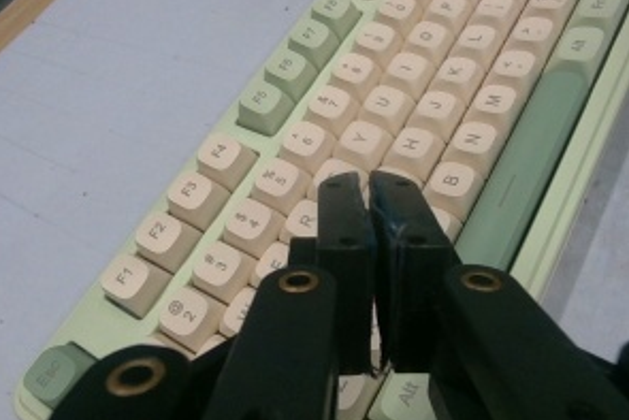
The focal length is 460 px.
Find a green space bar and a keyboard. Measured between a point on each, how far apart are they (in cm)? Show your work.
Green space bar: pixel (491, 237), depth: about 14.5 cm
Keyboard: pixel (453, 88), depth: about 17.6 cm
Offset across the image: about 5.7 cm
Depth offset = 17.6 - 14.5 = 3.1 cm
Straight-line distance = sqrt(offset across the image^2 + depth offset^2) = sqrt(5.7^2 + 3.1^2) = 6.5 cm
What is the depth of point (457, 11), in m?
0.192
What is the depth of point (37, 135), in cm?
27.4
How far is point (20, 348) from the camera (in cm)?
20.3
